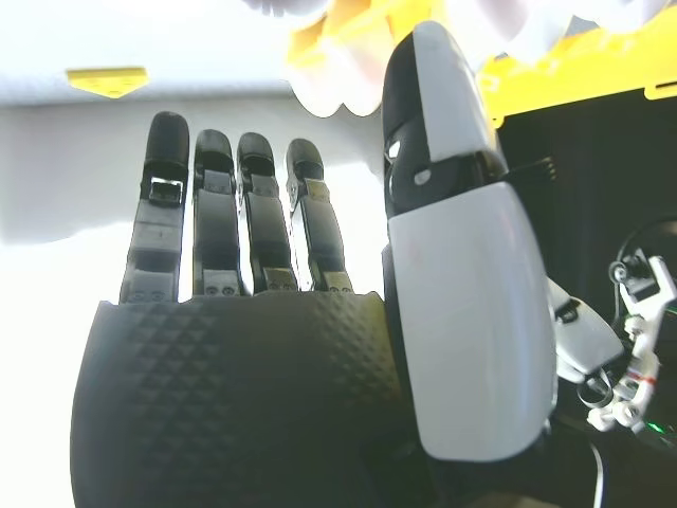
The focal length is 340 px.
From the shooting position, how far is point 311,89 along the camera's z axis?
234 mm

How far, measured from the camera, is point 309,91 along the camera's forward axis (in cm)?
23.6

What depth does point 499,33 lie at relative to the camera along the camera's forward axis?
0.480ft

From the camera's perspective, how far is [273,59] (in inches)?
11.75

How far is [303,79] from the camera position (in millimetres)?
230
